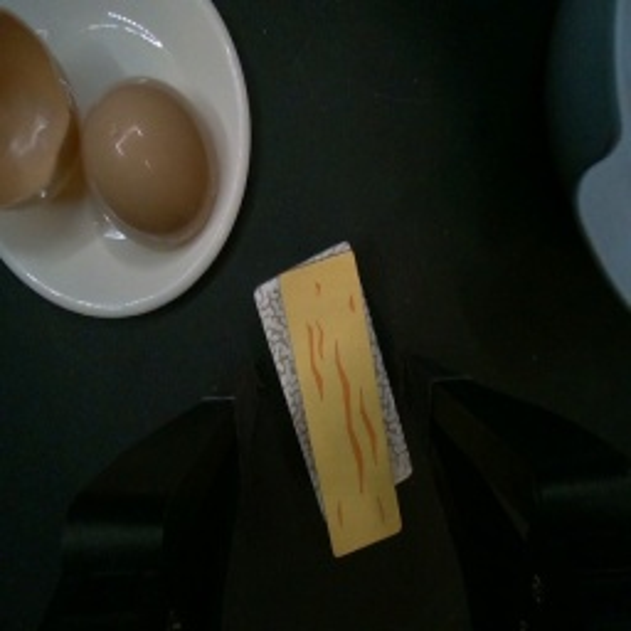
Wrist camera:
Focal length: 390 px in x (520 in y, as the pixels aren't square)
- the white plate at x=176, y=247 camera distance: 0.129 meters.
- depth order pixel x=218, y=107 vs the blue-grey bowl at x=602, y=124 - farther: Pixel x=218, y=107.
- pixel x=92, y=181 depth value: 0.110 meters.
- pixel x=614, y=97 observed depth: 0.088 meters.
